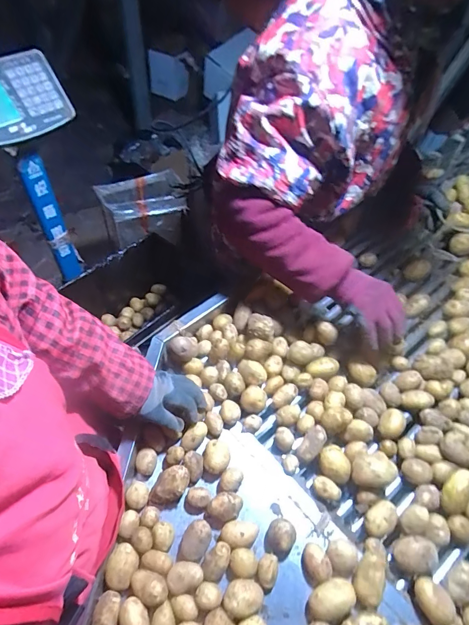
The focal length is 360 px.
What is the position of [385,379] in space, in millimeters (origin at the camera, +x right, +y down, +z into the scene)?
(293, 140, 711)

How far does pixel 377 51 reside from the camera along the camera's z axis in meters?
0.65

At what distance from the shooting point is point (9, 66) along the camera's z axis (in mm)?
871

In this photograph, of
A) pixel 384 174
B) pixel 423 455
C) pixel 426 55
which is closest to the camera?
pixel 423 455

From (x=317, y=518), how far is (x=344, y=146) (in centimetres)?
61.2

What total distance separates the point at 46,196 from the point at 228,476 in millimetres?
916

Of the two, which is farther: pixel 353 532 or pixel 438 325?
pixel 438 325

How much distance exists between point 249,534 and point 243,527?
13 mm

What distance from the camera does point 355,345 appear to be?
72.5 centimetres

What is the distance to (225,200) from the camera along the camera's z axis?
68.3cm

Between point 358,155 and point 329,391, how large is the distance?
1.423ft

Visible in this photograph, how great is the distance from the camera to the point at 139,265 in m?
1.32

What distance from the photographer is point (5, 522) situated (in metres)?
0.20

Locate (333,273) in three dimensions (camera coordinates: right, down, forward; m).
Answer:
(0.168, -0.059, 0.648)

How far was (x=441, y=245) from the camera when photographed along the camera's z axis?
963mm

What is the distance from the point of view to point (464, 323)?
0.79 m

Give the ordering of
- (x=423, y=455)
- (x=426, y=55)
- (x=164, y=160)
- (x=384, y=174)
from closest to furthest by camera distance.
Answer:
1. (x=423, y=455)
2. (x=426, y=55)
3. (x=384, y=174)
4. (x=164, y=160)

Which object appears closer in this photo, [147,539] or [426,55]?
[147,539]

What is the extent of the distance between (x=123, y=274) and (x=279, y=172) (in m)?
0.88

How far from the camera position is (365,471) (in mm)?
545

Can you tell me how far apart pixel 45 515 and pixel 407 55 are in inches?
32.48

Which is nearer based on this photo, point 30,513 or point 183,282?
point 30,513

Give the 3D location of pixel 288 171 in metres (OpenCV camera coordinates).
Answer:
(0.084, -0.219, 0.631)
